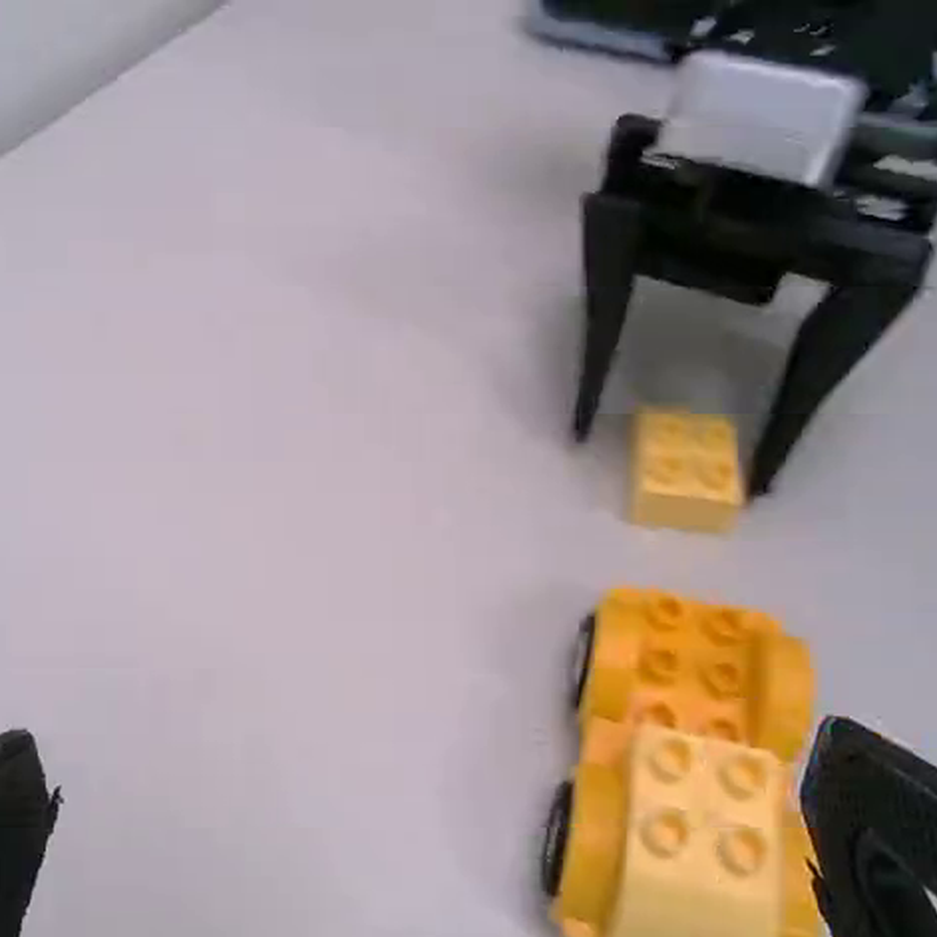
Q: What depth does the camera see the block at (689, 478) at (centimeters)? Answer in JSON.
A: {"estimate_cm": 25.1}
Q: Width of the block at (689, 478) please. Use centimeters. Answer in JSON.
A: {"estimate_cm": 3.4}
